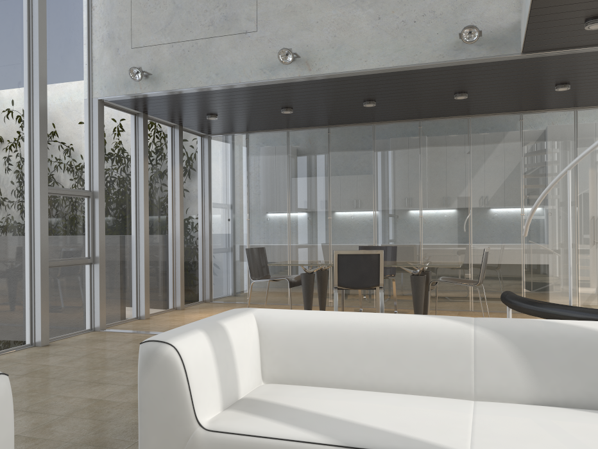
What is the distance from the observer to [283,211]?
8.78 meters

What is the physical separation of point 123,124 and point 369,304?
4224 mm

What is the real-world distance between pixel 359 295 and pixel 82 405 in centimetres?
467

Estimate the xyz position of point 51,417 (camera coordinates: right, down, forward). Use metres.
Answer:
(-1.52, 1.19, 3.46)

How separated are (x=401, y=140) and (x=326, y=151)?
3.66 ft

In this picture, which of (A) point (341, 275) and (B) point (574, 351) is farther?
(A) point (341, 275)

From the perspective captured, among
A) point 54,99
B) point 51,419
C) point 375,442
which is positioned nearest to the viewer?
point 375,442

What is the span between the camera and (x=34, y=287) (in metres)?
5.68

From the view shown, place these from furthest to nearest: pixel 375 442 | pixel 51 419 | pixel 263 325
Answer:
pixel 51 419 > pixel 263 325 > pixel 375 442

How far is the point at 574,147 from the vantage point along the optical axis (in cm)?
752

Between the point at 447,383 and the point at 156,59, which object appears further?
the point at 156,59

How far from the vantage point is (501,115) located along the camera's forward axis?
25.6ft

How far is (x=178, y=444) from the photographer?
222 centimetres

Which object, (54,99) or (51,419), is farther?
(54,99)

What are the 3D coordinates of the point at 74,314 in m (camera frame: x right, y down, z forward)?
(-2.50, 1.00, 6.29)

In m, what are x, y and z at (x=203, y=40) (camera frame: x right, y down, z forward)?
(-1.03, -1.98, 6.13)

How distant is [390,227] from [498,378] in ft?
19.0

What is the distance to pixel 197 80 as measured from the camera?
6147 mm

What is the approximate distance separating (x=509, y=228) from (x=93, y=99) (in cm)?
555

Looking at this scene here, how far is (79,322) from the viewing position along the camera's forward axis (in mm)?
6360

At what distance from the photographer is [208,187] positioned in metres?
9.15

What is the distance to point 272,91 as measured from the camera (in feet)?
20.9

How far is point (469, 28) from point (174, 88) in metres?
3.11
